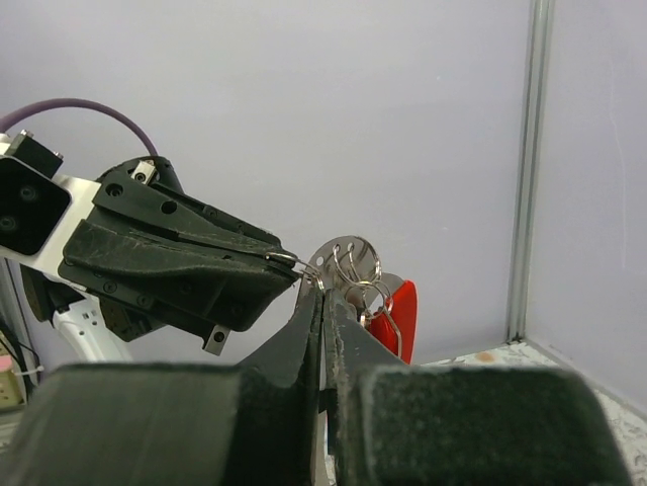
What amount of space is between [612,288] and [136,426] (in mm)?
866

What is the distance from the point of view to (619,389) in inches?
28.36

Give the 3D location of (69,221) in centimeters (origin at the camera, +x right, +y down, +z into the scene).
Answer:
(-14.1, -1.4, 21.4)

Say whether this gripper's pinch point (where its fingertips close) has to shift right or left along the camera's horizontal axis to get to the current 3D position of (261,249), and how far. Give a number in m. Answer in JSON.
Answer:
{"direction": "left", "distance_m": 0.027}

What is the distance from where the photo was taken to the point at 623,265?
2.253 feet

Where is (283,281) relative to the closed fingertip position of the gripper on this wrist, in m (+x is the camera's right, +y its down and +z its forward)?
(-0.017, -0.005, 0.010)

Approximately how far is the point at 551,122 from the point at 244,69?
0.612 m

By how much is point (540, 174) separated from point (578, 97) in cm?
16.8

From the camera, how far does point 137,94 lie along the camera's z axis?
64.6 centimetres

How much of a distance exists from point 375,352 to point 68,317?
52.4 centimetres

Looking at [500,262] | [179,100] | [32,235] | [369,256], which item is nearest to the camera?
[369,256]

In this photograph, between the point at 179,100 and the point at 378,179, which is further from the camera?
the point at 378,179

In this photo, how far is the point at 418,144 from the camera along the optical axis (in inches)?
31.11

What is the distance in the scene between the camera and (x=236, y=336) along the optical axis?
799mm

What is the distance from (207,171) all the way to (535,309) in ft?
2.538

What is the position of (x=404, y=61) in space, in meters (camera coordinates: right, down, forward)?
(0.146, -0.350, 0.740)

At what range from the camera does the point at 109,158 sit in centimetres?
65.7

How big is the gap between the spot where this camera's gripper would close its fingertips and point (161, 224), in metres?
0.097

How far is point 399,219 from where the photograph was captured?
0.823 metres

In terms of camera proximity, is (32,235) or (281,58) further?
(281,58)

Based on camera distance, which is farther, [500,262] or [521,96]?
[500,262]

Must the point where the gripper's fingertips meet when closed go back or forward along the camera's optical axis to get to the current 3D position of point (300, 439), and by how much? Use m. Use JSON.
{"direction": "back", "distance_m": 0.093}

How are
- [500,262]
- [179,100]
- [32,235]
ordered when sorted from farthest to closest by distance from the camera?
[500,262] > [179,100] > [32,235]

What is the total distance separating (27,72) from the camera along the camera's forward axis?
1.976 feet

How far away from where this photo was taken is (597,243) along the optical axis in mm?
729

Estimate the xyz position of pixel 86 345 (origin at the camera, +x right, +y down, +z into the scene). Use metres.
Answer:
(-0.296, 0.121, 0.482)

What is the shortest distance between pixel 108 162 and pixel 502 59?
30.25 inches
